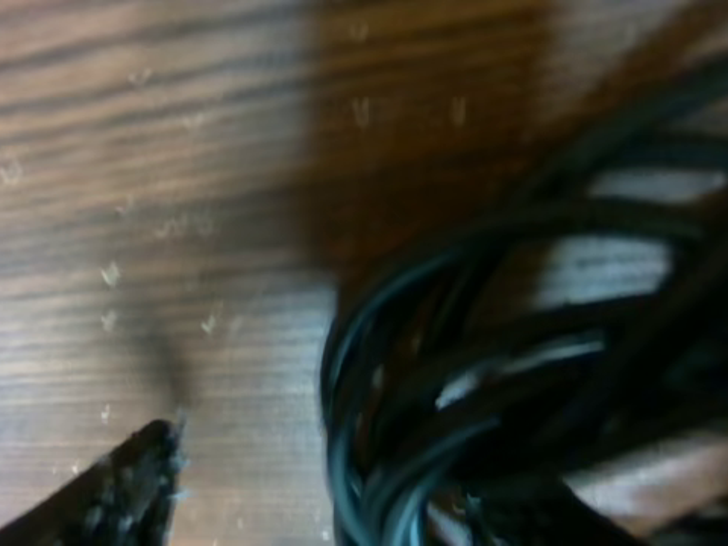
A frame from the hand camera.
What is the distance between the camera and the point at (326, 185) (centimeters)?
7.4 cm
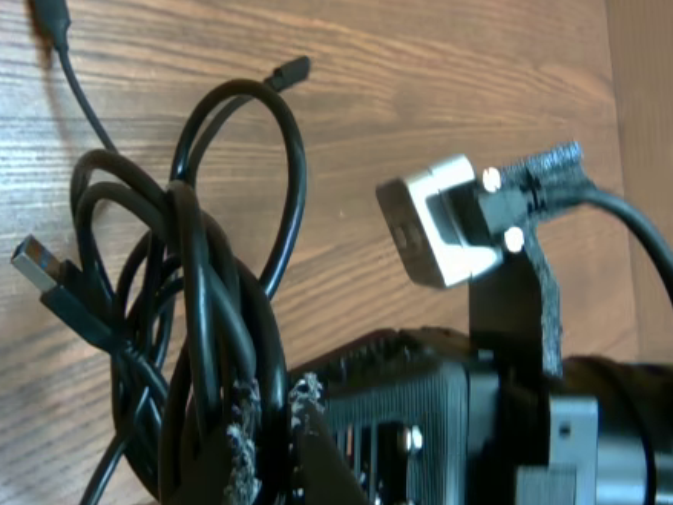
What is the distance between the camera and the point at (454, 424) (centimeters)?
13.8 cm
